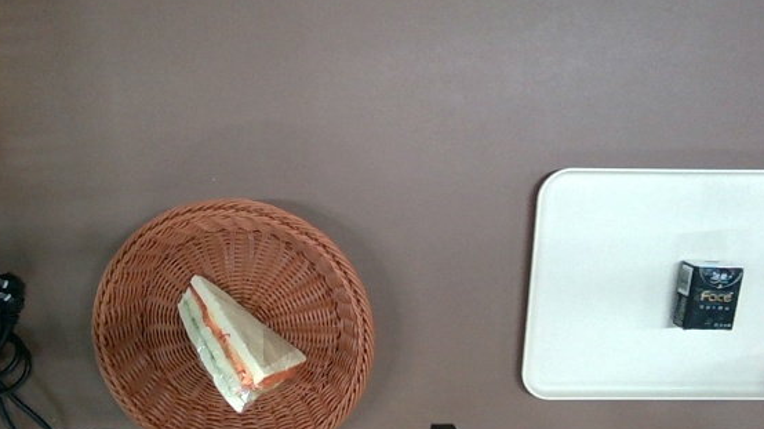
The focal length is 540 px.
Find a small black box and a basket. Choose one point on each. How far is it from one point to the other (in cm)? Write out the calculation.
Small black box: pixel (706, 295), depth ≈ 56.5 cm
Basket: pixel (134, 374), depth ≈ 58.2 cm
Difference across the image ≈ 62.1 cm
Depth difference = 58.2 − 56.5 = 1.7 cm
Straight-line distance = √(difference across the image² + depth difference²) = √(62.1² + 1.7²) = 62.1 cm
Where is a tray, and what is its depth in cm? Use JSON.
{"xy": [588, 277], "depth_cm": 59.0}
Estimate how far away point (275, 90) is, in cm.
54.7
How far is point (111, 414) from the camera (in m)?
0.632
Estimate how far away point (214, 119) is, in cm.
55.4
